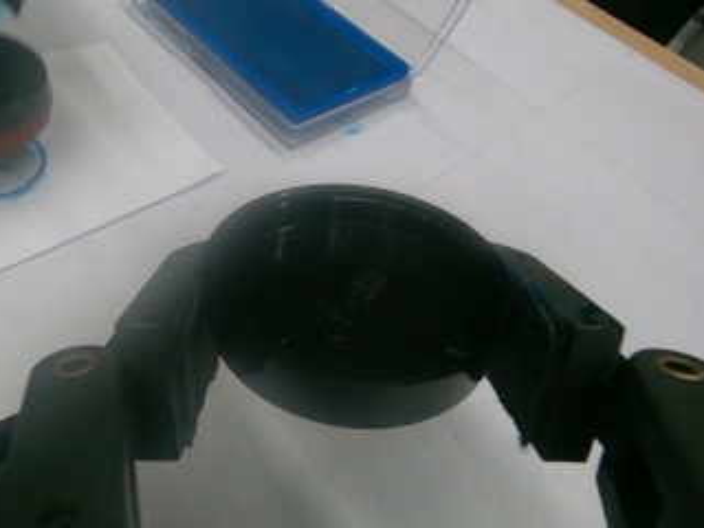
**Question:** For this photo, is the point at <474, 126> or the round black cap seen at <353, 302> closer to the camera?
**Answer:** Should be the round black cap seen at <353, 302>.

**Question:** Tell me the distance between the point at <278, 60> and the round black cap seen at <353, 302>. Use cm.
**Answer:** Somewhere around 17.1 cm.

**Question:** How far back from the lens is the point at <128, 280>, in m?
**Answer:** Roughly 0.158 m from the viewpoint.

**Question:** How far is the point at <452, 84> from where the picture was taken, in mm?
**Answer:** Depth: 287 mm.

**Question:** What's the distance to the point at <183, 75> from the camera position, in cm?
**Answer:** The camera is 22.8 cm from the point at <183, 75>.

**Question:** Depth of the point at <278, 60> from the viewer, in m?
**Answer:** Its depth is about 0.230 m.

